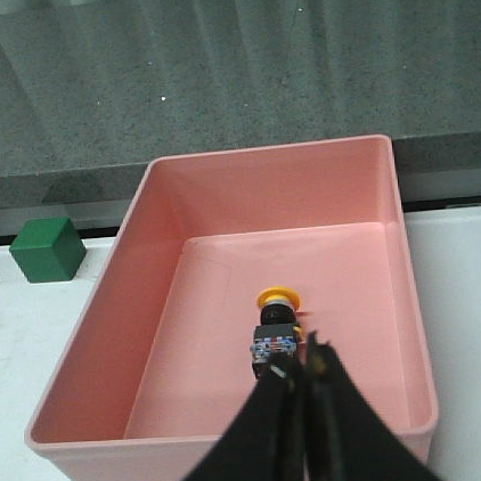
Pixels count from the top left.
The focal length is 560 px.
Before grasping the pink bin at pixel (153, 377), does the gripper need to go left? Format: JSON
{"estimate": true}
Along the gripper's pointing direction, would the pink bin lie beyond a 0.7 m advance? Format: JSON
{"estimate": false}
